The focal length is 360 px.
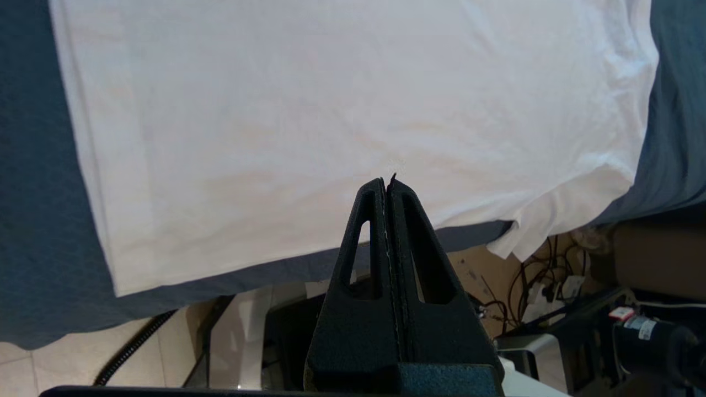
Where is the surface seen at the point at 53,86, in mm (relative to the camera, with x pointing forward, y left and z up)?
(200, 168, 66)

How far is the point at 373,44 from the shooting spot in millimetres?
297

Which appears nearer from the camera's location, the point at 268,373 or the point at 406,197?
the point at 406,197

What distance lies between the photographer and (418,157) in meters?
0.327

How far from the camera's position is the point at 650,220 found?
115.1cm

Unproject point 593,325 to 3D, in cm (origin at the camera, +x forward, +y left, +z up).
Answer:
(51.8, -35.0, -17.7)

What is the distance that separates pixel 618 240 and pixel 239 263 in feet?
4.556

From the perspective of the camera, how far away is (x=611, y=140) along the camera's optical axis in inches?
18.61

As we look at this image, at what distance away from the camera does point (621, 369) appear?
51.5 centimetres

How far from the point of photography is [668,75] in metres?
0.559

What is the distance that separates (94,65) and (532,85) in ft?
1.316

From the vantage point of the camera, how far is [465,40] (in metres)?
0.348

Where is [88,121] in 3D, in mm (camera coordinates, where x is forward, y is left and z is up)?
(209, 155, 48)

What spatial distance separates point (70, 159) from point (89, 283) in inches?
3.20

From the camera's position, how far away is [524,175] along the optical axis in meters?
0.401

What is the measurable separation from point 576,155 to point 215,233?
0.428 meters

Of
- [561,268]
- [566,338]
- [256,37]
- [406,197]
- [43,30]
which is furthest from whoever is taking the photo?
[561,268]

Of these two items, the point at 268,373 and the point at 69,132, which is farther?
the point at 268,373

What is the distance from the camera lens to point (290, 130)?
0.267 metres

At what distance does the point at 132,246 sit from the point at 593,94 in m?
0.524

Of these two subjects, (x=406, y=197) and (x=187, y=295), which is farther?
(x=187, y=295)

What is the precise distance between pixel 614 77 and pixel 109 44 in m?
0.549

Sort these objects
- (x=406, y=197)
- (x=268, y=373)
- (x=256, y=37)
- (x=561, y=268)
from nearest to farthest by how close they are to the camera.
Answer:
(x=406, y=197) → (x=256, y=37) → (x=268, y=373) → (x=561, y=268)
